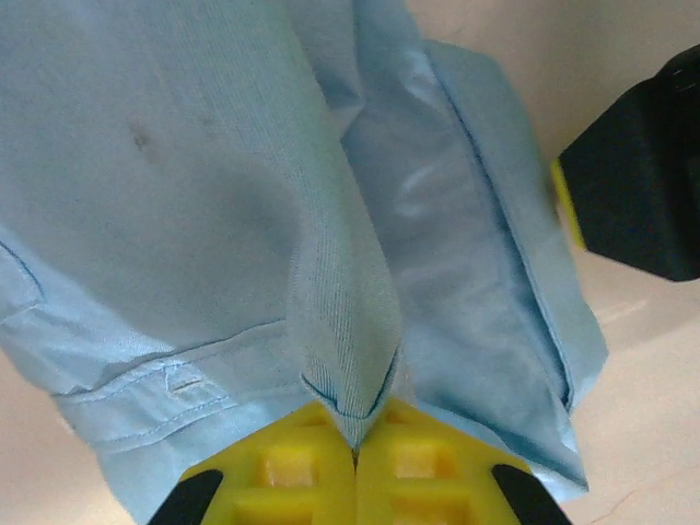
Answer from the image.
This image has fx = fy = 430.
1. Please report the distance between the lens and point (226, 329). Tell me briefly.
I'd estimate 0.189 meters.
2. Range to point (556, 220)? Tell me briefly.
About 0.187 meters from the camera.
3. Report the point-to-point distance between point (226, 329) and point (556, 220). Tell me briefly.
I get 0.152 meters.
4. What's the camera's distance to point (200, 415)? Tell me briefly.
Maybe 0.201 meters.
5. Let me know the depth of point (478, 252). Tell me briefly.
0.184 meters from the camera.
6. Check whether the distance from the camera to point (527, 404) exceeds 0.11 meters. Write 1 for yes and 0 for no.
1
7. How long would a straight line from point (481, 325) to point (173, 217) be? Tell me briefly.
roughly 0.140 meters
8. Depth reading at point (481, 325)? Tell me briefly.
Roughly 0.190 meters from the viewpoint.
